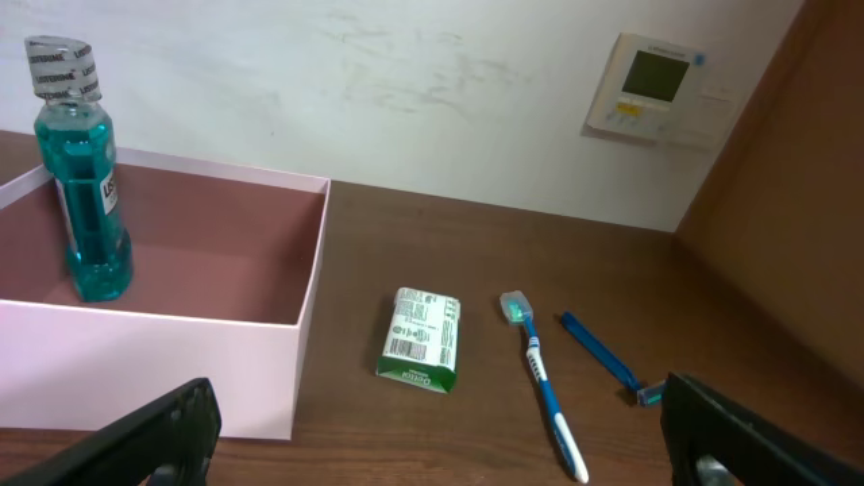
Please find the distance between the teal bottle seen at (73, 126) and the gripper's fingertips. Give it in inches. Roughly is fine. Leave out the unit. 12
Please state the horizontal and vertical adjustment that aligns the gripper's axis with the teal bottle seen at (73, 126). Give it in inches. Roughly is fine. left by 9, up by 1
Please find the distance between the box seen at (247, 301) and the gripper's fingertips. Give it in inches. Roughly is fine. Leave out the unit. 12
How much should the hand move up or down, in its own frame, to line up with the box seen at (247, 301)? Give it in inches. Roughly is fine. down by 5
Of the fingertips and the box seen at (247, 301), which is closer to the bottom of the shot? the fingertips
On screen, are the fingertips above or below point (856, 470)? above
